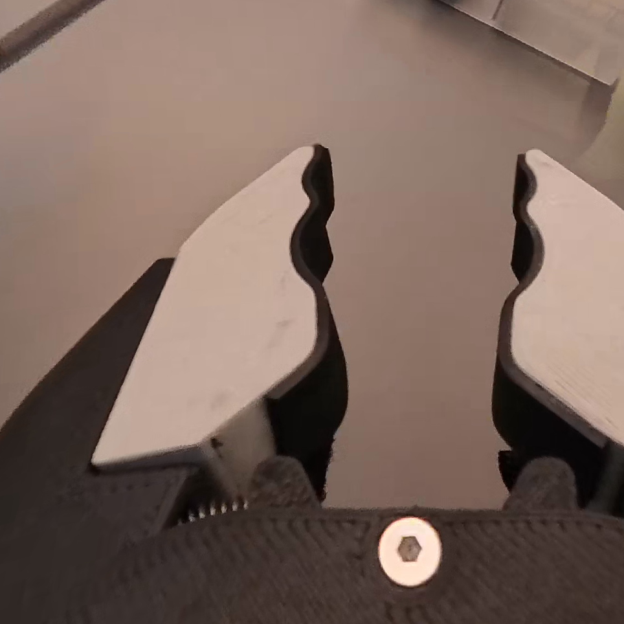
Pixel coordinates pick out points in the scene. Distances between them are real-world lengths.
The estimated distance from the spot at column 55, row 440 to the spot at column 450, row 394 is 26.9 cm.
Measured in 3D, the distance from the spot at column 195, row 541 to the spot at column 534, row 360 is 4.5 cm.
Of the spot at column 307, row 237 and the spot at column 195, row 541, the one sitting further away is the spot at column 307, row 237.
The distance of the spot at column 28, row 386 from the spot at column 177, row 476 is about 26.8 cm.
The camera is separated from the spot at column 177, row 476 by 7.1 cm.
The photo places the spot at column 55, row 440 at a depth of 7.7 cm.
